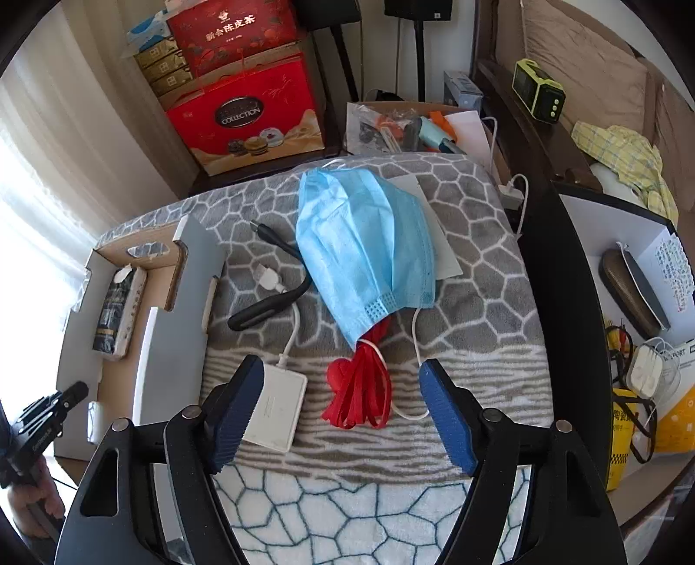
* **the black flexible USB stick at x=291, y=296 camera depth:** 19.6 centimeters
* **the surface at x=200, y=120 depth (from camera):** 45.2 centimeters
* **sensor-to-blue face mask at x=365, y=248 distance:** 16.4 centimeters
* **the white charger block at x=274, y=407 distance from viewpoint:** 15.8 centimeters
* **the red gift bag at x=247, y=117 or the surface at x=140, y=386 in front:** the surface at x=140, y=386
* **the surface at x=470, y=205 range from camera:** 22.1 centimeters
